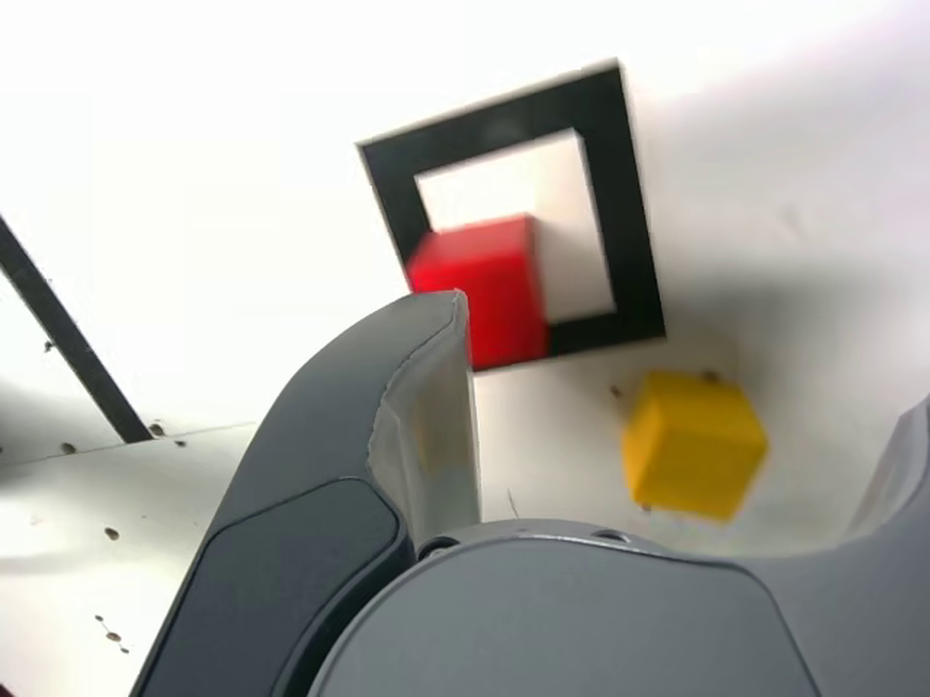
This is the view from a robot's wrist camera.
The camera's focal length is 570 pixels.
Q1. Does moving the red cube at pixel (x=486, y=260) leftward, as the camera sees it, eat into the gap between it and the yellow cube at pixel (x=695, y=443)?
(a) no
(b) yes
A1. a

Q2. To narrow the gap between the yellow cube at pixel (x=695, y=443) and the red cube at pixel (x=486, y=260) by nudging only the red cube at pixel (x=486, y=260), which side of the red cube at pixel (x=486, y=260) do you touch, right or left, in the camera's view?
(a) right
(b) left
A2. b

